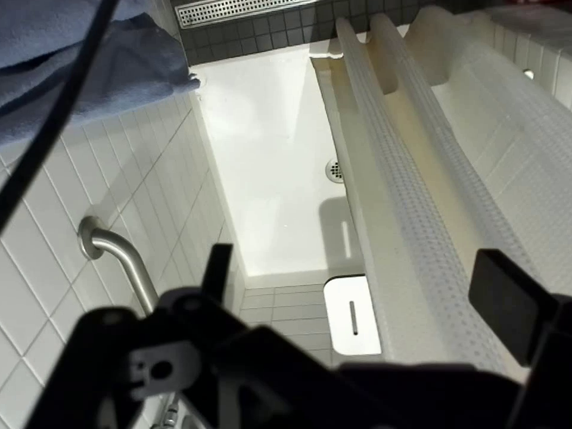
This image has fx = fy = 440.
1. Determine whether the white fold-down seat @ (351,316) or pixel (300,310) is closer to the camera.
white fold-down seat @ (351,316)
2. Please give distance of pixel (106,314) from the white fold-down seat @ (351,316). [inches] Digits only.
52.3
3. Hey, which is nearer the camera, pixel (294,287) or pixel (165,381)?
pixel (165,381)
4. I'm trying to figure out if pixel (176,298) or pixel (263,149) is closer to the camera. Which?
pixel (176,298)
